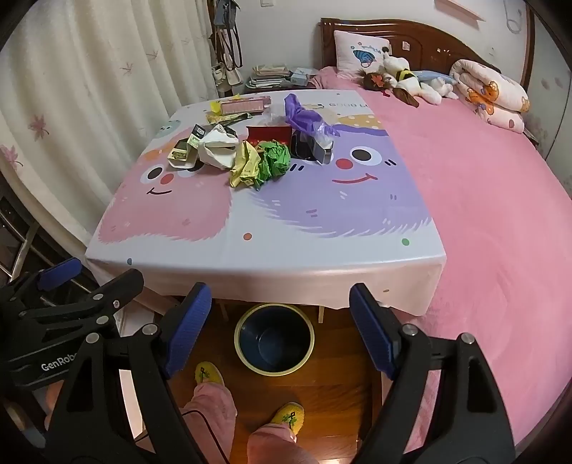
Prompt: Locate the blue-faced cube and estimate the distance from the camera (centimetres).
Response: Blue-faced cube not found.

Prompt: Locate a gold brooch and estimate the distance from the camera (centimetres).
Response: Can't see any gold brooch.

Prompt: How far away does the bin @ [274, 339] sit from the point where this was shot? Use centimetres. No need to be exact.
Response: 79 centimeters.

